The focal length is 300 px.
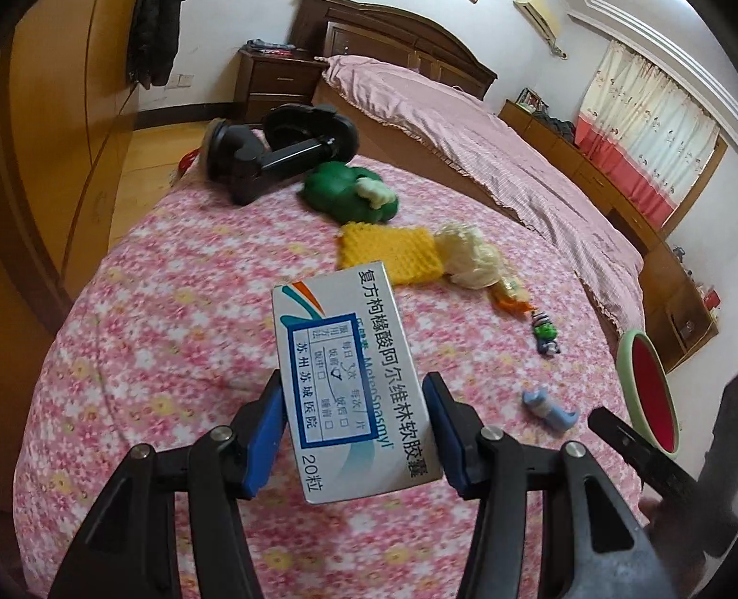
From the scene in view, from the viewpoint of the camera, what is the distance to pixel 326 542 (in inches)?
4.22

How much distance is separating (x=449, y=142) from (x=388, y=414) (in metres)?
1.09

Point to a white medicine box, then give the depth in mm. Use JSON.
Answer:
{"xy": [350, 386], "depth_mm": 100}

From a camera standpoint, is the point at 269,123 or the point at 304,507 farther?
the point at 269,123

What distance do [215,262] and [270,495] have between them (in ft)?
0.49

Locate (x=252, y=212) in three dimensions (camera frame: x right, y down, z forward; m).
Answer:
(-0.098, -0.073, 0.228)

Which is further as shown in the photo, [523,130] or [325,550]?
[523,130]

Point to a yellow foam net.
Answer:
[387, 253]

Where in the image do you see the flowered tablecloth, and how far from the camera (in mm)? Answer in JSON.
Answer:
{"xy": [172, 348], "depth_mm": 138}

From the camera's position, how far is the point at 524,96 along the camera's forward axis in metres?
2.55

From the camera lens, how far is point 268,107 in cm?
132.1

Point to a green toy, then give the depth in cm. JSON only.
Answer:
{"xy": [350, 195], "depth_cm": 24.8}

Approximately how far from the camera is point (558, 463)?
6.5 cm

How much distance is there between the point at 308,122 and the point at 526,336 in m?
0.31

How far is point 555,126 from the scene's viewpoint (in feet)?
7.50

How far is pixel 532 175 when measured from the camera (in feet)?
3.65

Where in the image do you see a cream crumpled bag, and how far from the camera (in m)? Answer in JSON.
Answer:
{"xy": [470, 262], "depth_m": 0.232}

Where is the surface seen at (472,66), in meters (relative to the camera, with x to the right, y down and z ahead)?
(0.981, -2.159, 1.975)

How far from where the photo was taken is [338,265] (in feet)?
0.73

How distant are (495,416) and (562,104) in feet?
12.68

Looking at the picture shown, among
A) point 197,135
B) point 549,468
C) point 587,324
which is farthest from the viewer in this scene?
point 197,135

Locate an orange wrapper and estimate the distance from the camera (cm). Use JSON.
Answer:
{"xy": [507, 296], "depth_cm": 25.6}

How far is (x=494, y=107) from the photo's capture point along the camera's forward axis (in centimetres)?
263.0
